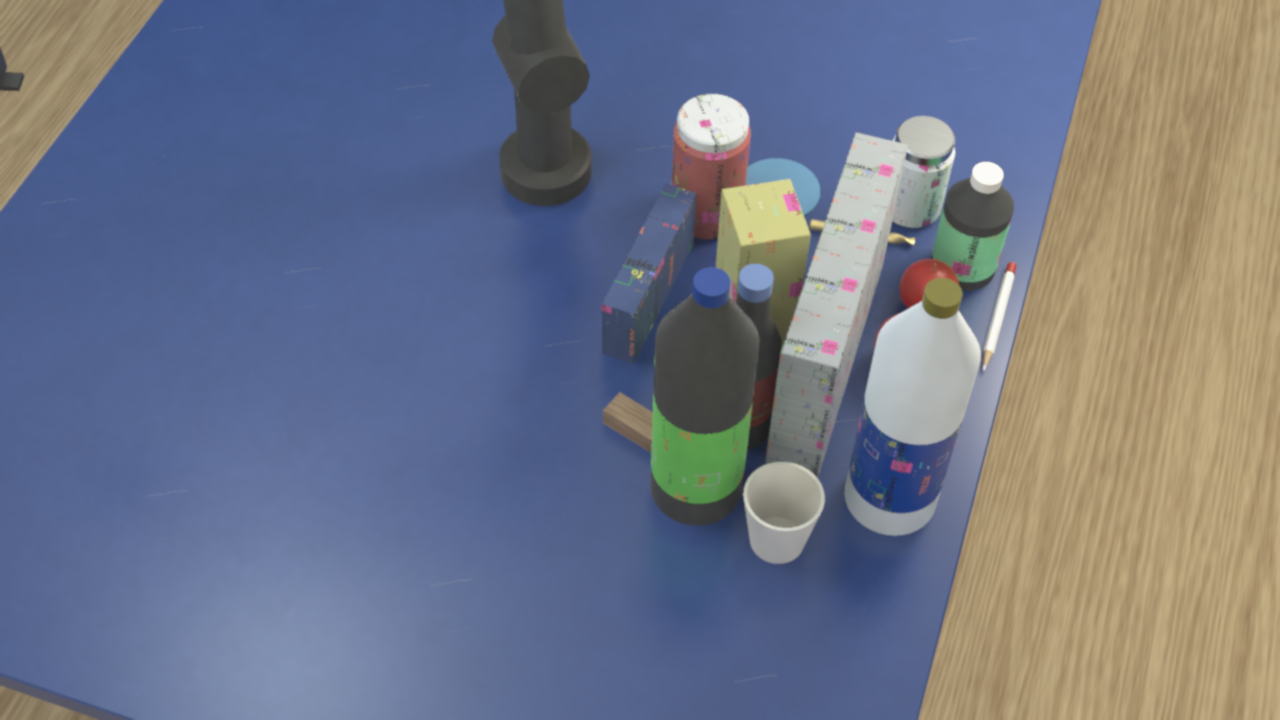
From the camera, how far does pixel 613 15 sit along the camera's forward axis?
195.5cm

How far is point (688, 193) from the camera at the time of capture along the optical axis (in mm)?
1674

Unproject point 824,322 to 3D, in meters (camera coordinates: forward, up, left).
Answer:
(1.446, 0.033, -0.164)

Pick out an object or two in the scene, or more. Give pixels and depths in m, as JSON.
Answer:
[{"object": "block", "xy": [630, 420], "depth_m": 1.578}, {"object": "cup", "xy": [782, 507], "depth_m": 1.526}]

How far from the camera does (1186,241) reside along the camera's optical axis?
2695mm

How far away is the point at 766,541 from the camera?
1473 millimetres

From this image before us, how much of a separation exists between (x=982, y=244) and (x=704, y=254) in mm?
292

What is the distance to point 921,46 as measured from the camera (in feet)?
6.333

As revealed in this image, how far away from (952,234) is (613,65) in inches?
18.96

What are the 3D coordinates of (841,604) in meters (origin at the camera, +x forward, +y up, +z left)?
(1.487, -0.224, -0.185)

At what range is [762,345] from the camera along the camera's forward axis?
1464mm

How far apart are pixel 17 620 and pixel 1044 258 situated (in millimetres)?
1765

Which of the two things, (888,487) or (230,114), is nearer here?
(888,487)

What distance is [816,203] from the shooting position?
1.774 m

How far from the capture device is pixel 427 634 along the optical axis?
1463mm

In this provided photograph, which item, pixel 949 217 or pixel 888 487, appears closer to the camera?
pixel 888 487

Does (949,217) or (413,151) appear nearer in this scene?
(949,217)

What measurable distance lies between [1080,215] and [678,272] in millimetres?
1240
